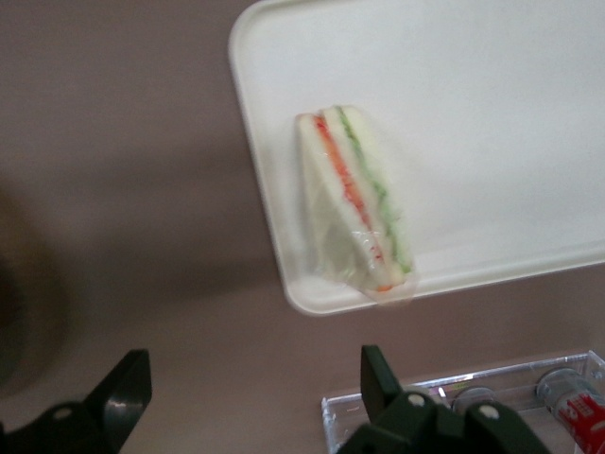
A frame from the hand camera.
Less than 16 centimetres between the lens and the sandwich at 356,201? no
Guess how far point 306,234 is from the lens. I need it in centimetres. Digits only. 33.4
Tell me which of the cream tray at 491,142 and point 249,374 is more distant from the lens. point 249,374
I'm wondering how far the sandwich at 356,201 is from point 249,374. I need it in centimetres. Digits only. 22.3
I want to know how far point 315,113 is from the camera. I need it in centimetres. Digits only. 29.7
the depth at point 520,46 (centimetres)? Digits only. 28.5
In this image, which is closer: point 253,219 or point 226,83? point 226,83
Using depth, how far is the cream tray at 491,142 from point 253,219 (centimetres)? Digits only. 21.6
